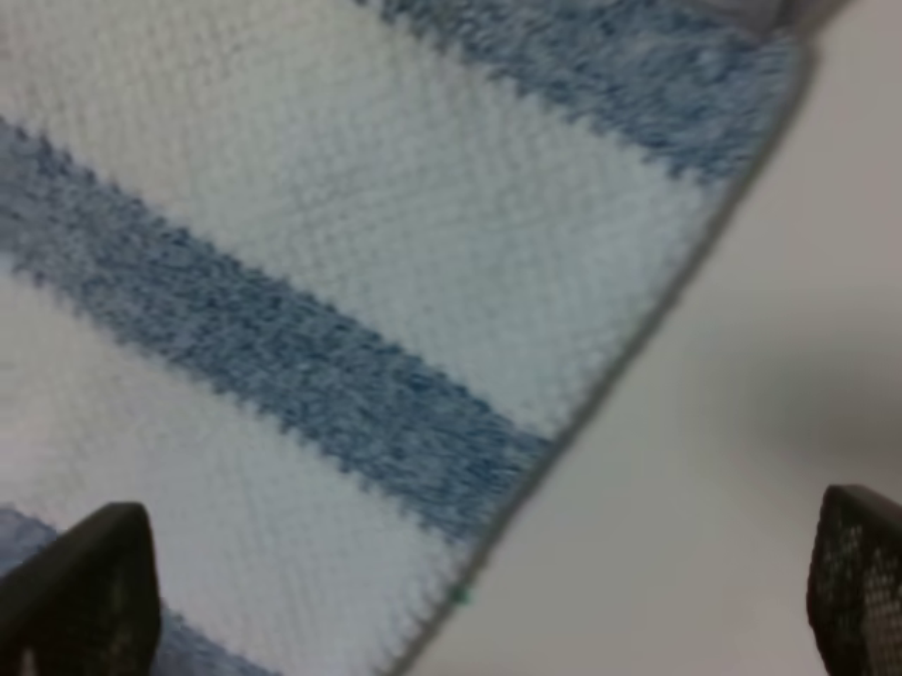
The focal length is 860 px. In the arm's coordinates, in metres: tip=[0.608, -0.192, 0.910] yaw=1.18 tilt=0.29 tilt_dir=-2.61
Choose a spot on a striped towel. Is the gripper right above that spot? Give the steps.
Striped towel: at (351, 283)
Where the gripper would land: (558, 327)
Offset right in the picture ~ -0.067 m
Offset up in the picture ~ 0.010 m
Picture right, in the arm's axes = (cos(yaw), sin(yaw)) = (cos(1.18), sin(1.18)) = (0.381, 0.925)
Picture up, in the arm's axes = (-sin(yaw), cos(yaw)) = (-0.925, 0.381)
Move = offset right * picture right + offset up * picture up = -0.067 * (0.381, 0.925) + 0.010 * (-0.925, 0.381) = (-0.035, -0.058) m
New position = tip + move = (0.608, -0.192) + (-0.035, -0.058) = (0.573, -0.250) m
Distance to move = sqrt((-0.035)**2 + (-0.058)**2) = 0.068 m
Lined up (within 0.02 m)? 0.068 >= 0.02, so no
